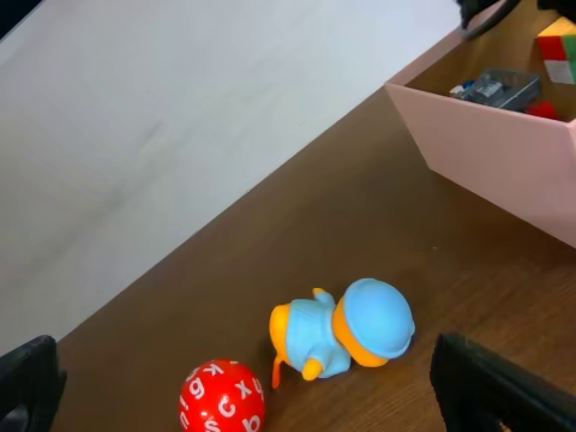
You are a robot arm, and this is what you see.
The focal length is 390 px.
| lateral correction for the red ball at 221,395 | left |
| the blue-orange duck toy at 325,331 left/right of gripper | right |
| the red ball at 221,395 vertical alignment error from the gripper axis, hand camera | 15.4cm down |
| distance camera to the red ball at 221,395 | 26.5cm |
